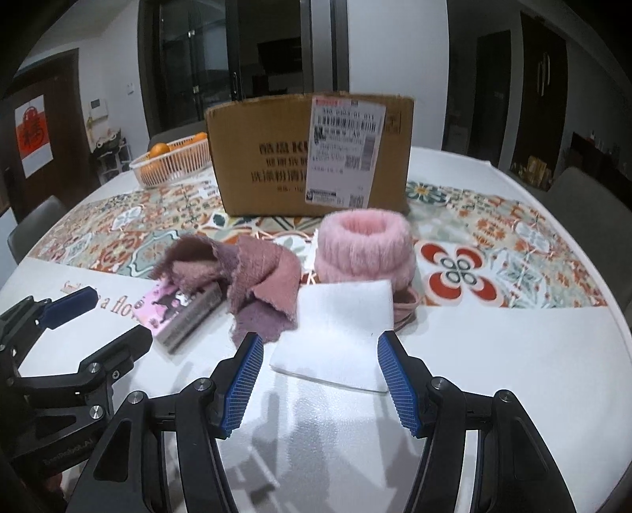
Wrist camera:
Input: How far back from the lens is the white cloth located at x=339, y=335?
Output: 6.8 inches.
Input: What's the depth of the spot at x=474, y=252 in this frame?
Output: 9.6 inches.
Input: I want to know how far the mauve cloth located at x=257, y=276 is from the camera.
Output: 7.8 inches.
Input: From this vantage point, how far off is the spot at x=419, y=413?
Output: 2.6 inches.
